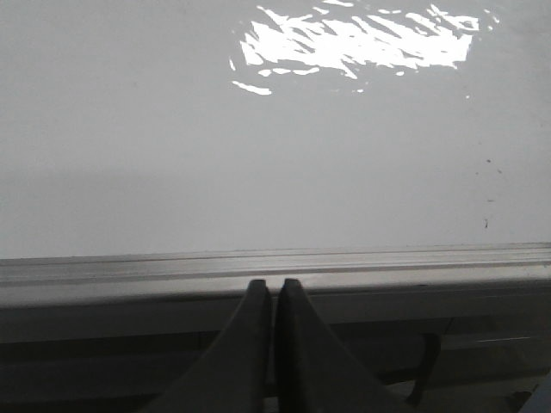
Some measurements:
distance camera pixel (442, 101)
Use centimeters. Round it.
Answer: 26 cm
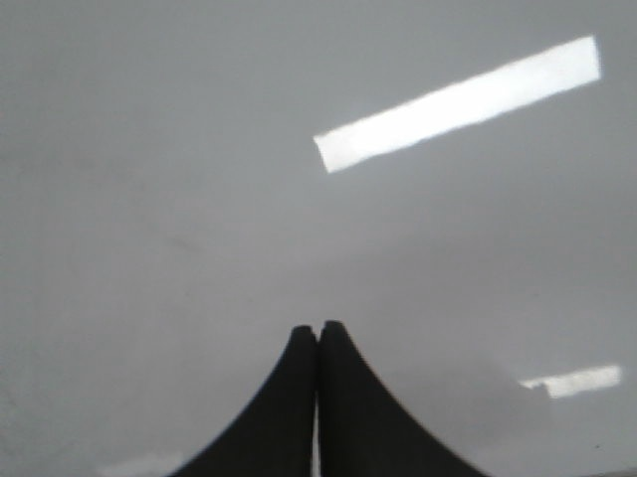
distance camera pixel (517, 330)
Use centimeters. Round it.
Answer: 25 cm
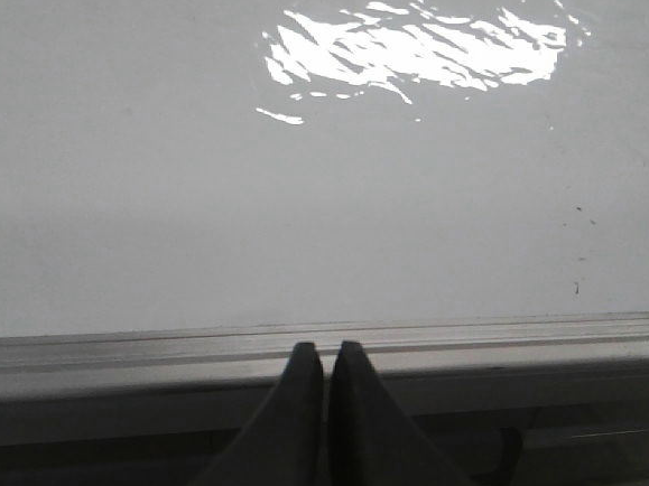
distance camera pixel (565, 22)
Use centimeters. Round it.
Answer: 23 cm
